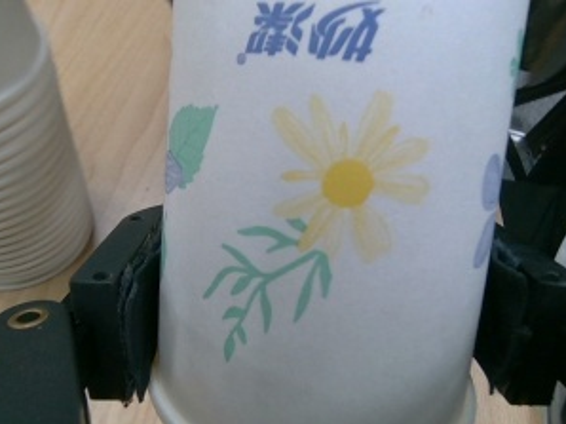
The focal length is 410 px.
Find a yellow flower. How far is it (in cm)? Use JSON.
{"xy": [346, 181], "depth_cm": 5.9}
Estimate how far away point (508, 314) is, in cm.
7.5
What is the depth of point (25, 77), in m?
0.130
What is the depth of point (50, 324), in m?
0.067
